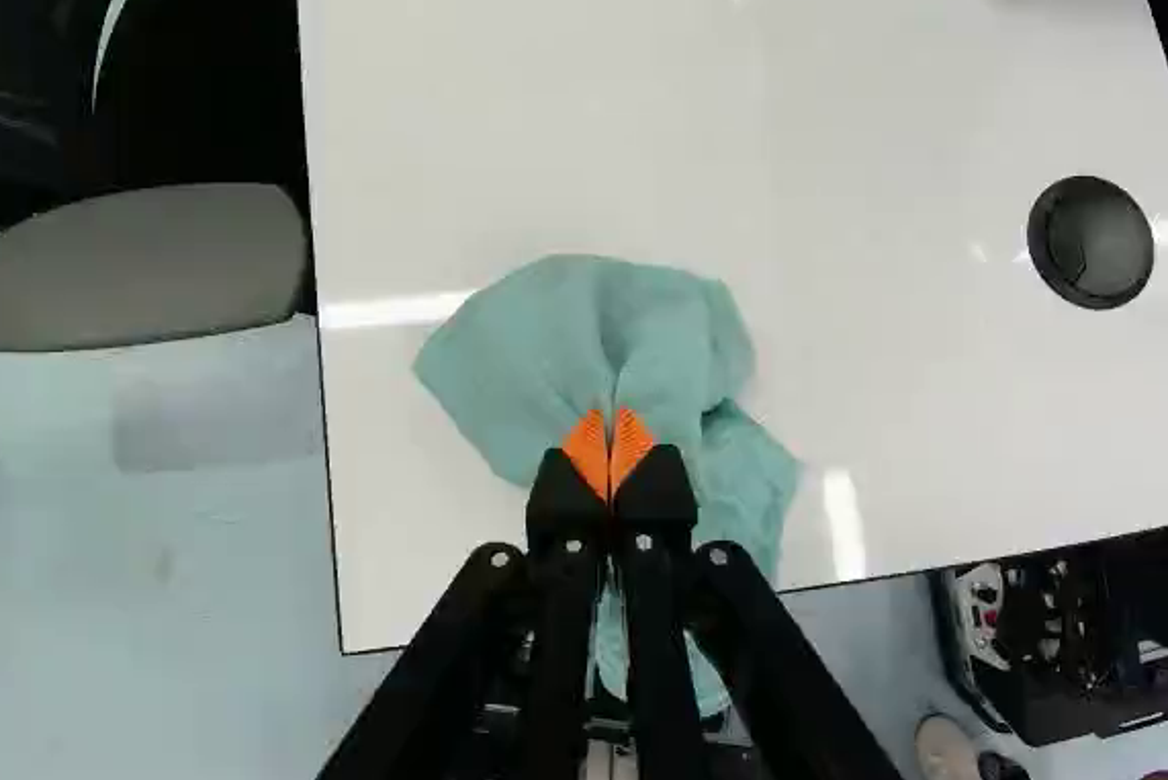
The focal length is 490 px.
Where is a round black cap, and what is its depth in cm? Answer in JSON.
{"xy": [1091, 242], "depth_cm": 31.4}
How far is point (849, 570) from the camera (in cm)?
29.5
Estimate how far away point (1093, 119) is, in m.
0.325
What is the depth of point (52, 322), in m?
0.297
